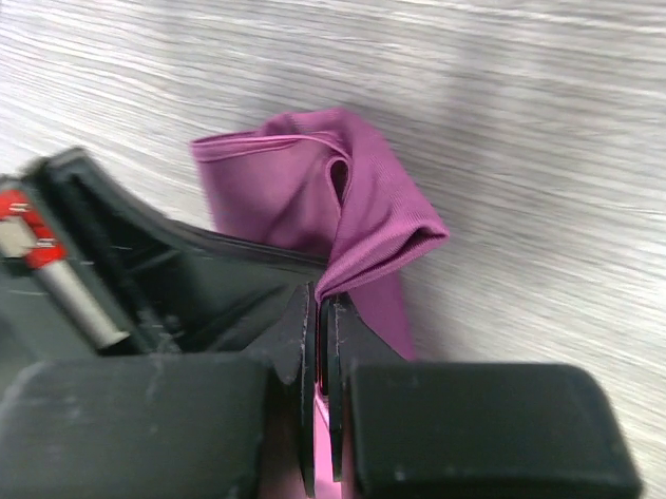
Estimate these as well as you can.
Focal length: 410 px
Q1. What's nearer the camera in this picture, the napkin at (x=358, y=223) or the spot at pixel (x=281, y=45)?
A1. the napkin at (x=358, y=223)

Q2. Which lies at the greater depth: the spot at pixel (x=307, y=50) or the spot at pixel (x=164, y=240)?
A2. the spot at pixel (x=307, y=50)

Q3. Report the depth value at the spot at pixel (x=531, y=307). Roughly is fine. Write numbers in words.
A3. seventeen centimetres

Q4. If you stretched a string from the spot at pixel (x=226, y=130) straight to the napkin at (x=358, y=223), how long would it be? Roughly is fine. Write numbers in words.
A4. eleven centimetres

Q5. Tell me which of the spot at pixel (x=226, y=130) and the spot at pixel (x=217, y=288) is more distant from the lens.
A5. the spot at pixel (x=226, y=130)

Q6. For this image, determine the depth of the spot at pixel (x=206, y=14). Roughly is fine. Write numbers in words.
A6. nineteen centimetres

